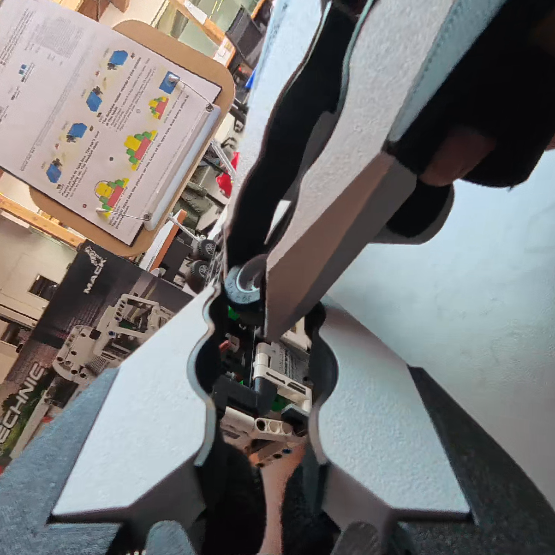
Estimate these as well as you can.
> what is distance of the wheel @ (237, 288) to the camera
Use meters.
0.130m.
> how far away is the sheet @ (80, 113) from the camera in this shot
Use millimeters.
642mm.
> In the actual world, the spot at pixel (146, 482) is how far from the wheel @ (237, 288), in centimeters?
7.7cm.
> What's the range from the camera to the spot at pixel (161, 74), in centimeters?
63.7cm.
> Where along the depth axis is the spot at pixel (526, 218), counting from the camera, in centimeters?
19.0cm.
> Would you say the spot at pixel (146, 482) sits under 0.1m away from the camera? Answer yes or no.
Yes.
